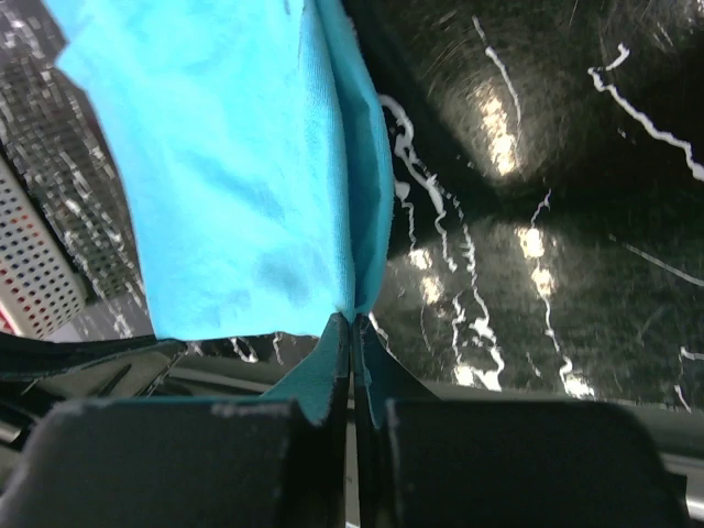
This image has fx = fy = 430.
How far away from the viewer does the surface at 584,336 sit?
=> 161 mm
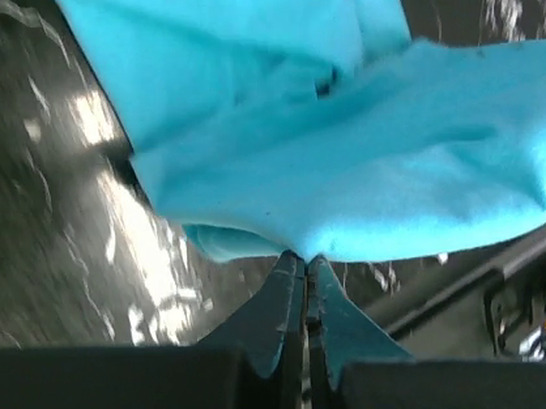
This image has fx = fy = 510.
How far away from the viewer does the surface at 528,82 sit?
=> 210 mm
